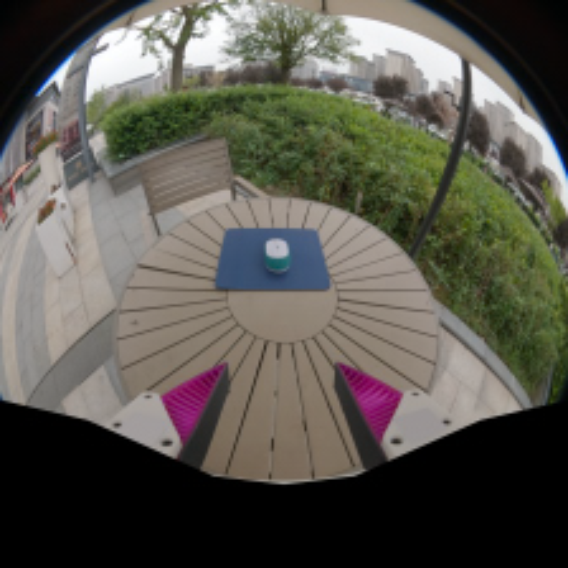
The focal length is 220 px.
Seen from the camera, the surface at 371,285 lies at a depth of 507 millimeters.
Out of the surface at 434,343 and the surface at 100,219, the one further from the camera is the surface at 100,219.
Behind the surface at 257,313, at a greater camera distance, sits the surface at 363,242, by 166 millimeters.
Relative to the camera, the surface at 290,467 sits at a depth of 261 millimeters.
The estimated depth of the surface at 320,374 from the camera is 370 millimeters.
